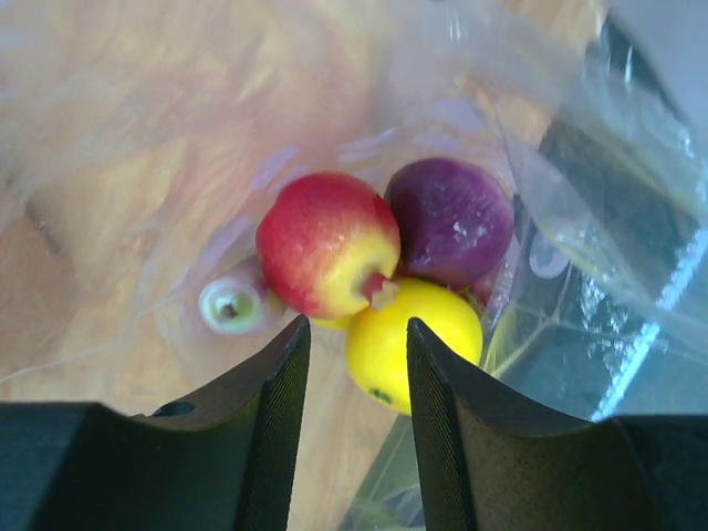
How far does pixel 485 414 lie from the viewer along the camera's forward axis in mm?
71

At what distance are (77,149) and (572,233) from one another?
397mm

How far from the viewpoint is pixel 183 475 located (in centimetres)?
5.0

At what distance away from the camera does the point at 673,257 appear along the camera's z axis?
30.9 centimetres

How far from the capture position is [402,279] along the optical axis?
0.24m

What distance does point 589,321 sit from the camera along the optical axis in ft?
1.05

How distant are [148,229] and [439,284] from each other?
247 mm

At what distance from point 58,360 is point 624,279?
46.7 cm

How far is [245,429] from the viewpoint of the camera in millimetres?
68

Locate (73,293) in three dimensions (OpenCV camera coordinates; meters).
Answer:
(-0.240, 0.021, 0.356)

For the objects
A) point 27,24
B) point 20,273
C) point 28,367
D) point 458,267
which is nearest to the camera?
point 458,267

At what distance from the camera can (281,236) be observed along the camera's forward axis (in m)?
0.22

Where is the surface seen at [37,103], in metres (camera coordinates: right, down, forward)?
(-0.267, -0.136, 0.351)

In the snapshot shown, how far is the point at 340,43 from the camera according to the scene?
322mm

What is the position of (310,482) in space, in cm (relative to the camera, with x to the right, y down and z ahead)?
(-4.3, 17.9, 35.8)

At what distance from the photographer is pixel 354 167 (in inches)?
12.98

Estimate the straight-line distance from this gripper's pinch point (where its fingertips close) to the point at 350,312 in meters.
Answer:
0.08

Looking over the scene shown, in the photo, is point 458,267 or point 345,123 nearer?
point 458,267

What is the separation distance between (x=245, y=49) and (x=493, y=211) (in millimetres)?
234

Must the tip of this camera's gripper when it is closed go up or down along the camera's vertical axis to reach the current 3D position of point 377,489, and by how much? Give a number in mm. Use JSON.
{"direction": "down", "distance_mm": 161}

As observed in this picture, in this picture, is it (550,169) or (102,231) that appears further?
(102,231)

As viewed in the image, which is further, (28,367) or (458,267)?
(28,367)

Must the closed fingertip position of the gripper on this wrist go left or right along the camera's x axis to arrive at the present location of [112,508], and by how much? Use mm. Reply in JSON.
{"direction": "left", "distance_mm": 20}

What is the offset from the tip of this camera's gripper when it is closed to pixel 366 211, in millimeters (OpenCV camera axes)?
(4, -49, 67)

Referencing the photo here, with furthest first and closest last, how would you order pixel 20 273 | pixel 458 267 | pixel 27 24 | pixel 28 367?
pixel 28 367, pixel 27 24, pixel 20 273, pixel 458 267

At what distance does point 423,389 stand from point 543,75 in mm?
287

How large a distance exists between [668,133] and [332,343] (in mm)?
290
